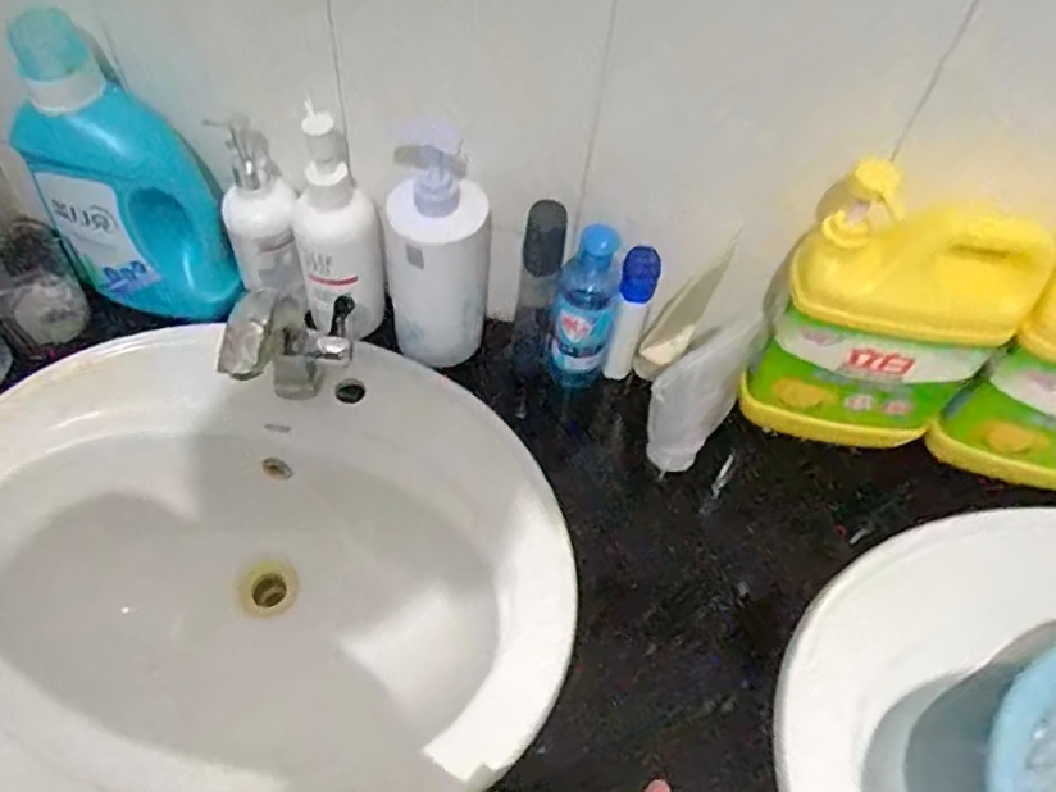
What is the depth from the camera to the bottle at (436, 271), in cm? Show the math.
Edges: (436, 146), (436, 369)
True span across the view ≈ 19.1 cm
Span in pixels = 369 − 146 = 223 px
Focal length ≈ 770 px
Depth = focal length × true span / span in pixels = 770 × 19.1 / 223 = 66.0 cm
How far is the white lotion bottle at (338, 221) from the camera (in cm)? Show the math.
Edges: (321, 111), (353, 338)
True span across the view ≈ 19.9 cm
Span in pixels = √((353 − 321)² + (338 − 111)²) = 229 px
Depth = focal length × true span / span in pixels = 770 × 19.9 / 229 = 66.9 cm
